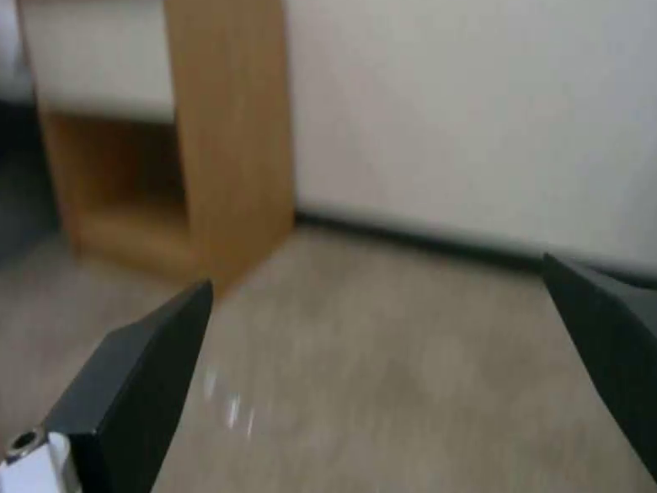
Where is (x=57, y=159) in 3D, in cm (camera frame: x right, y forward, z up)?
(-56.4, 87.8, 13.6)

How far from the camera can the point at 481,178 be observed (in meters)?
0.800

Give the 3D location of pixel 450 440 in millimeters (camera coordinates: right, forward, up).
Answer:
(158, 535, -189)

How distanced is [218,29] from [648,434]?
75.6 centimetres

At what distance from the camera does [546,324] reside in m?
0.713

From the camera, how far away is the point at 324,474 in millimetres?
508

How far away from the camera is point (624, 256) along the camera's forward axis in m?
0.720

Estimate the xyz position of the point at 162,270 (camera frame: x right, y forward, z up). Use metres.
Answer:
(-0.323, 0.825, -0.035)

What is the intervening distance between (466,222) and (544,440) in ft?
1.262

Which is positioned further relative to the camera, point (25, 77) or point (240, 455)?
point (25, 77)

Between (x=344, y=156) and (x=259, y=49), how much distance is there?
24.9cm

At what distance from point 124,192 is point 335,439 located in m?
0.752

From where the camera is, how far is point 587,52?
2.161 feet

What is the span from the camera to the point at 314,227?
1.029 meters

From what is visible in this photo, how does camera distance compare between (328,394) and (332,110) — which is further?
(332,110)

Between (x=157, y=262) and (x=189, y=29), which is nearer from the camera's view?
(x=189, y=29)

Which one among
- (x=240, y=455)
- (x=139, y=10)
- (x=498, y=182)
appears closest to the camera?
(x=240, y=455)

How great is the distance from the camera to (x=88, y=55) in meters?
0.722

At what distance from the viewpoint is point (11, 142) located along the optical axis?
2.947 feet

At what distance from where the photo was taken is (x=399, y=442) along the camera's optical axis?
53.7cm

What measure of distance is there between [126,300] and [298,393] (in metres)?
0.419

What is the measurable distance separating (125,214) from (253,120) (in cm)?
36.8

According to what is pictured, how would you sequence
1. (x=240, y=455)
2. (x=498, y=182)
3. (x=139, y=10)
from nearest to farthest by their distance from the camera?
(x=240, y=455) < (x=139, y=10) < (x=498, y=182)
